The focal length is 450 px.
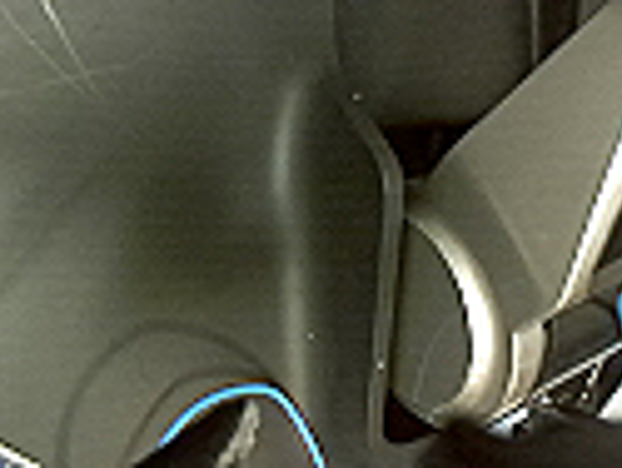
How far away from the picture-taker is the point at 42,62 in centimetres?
15.6

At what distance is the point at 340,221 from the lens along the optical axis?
20.4cm

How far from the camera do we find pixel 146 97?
0.571 ft

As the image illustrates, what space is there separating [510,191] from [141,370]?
0.571ft

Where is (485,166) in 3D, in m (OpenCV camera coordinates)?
(0.072, -0.028, 0.186)

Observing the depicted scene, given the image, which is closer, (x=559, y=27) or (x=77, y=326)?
(x=77, y=326)

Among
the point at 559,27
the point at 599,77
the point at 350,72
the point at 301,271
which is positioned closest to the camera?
the point at 599,77

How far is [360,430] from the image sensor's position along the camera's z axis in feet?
0.806

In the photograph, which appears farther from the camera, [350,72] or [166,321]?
[350,72]

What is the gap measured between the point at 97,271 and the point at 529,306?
0.567 ft

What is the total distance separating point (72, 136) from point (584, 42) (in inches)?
7.29

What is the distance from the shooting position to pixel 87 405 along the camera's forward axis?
0.186m

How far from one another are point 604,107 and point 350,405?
179 mm

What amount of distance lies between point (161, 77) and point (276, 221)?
78 millimetres

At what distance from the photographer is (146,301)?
19.0cm

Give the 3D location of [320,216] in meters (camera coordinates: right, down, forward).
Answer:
(0.005, -0.008, 0.208)

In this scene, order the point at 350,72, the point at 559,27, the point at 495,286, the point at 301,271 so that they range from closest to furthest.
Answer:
the point at 495,286
the point at 301,271
the point at 350,72
the point at 559,27

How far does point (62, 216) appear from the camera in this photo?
0.550ft

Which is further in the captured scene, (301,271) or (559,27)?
(559,27)

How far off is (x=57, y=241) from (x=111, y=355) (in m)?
0.054

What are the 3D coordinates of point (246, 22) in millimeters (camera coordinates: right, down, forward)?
(-27, -88, 188)

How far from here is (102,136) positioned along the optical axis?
0.169 metres

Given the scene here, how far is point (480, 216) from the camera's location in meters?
0.187
